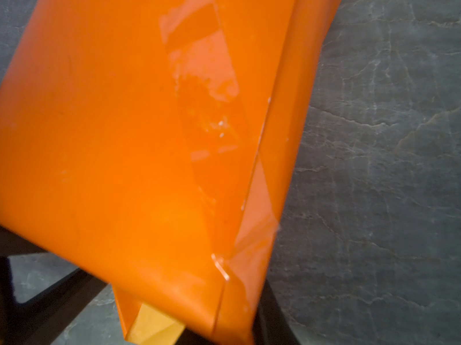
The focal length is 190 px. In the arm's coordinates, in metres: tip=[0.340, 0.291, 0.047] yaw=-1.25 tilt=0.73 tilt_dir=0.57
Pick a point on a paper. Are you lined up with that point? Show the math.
Paper: pixel (226, 313)
Where the gripper would land if lowered straight down: (246, 260)
Gap right in the image ≈ 0.005 m (as if seen from straight overhead; perspective puts the point's pixel left of the landing spot)
Gap up in the image ≈ 0.000 m
Image right, in the arm's axes = (cos(yaw), sin(yaw)) = (cos(-1.25), sin(-1.25)) = (0.315, -0.949)
Image up, in the arm's axes = (-sin(yaw), cos(yaw)) = (0.949, 0.315)
Move = gap right × image right + gap up × image up = 0.005 × (0.315, -0.949) + 0.000 × (0.949, 0.315) = (0.002, -0.005) m
Goal = tip + move = (0.340, 0.291) + (0.002, -0.005) = (0.342, 0.286) m
Length of the move = √(0.002² + (-0.005)²) = 0.005 m
Lined up (within 0.02 m)? 0.005 < 0.02, so yes
